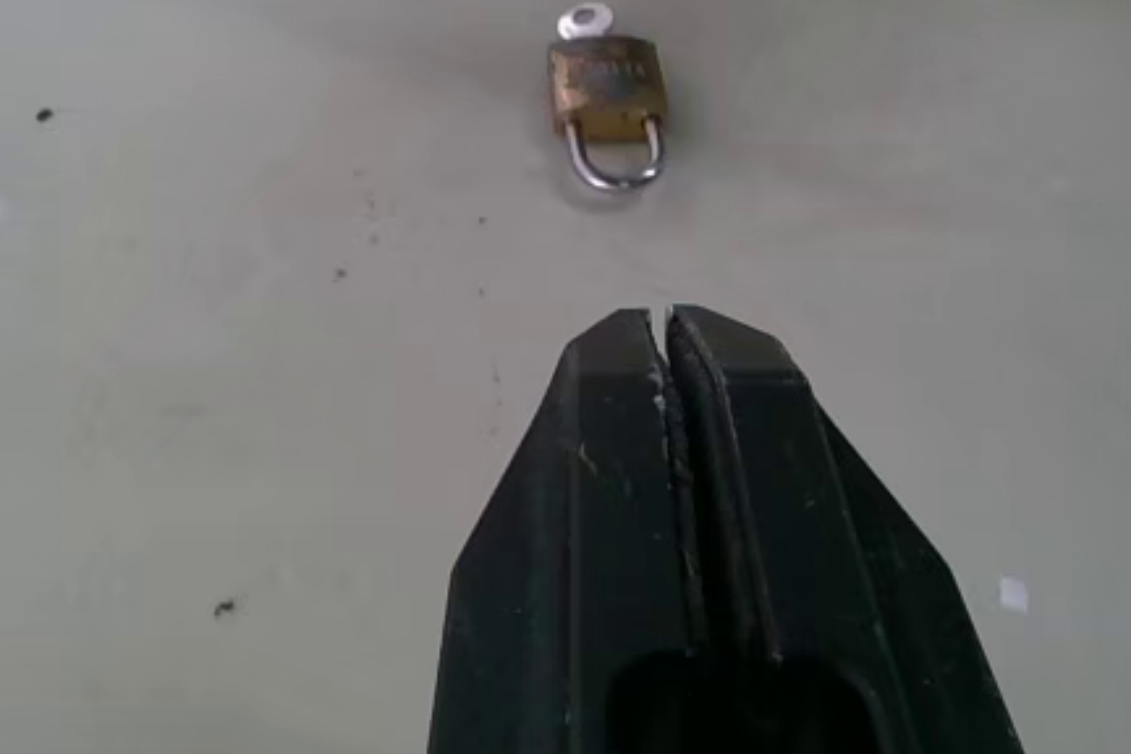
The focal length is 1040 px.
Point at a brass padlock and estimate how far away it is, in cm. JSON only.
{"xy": [606, 74], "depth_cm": 21.7}
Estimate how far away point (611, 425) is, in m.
0.073
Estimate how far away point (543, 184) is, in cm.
20.7
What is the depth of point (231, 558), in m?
0.155
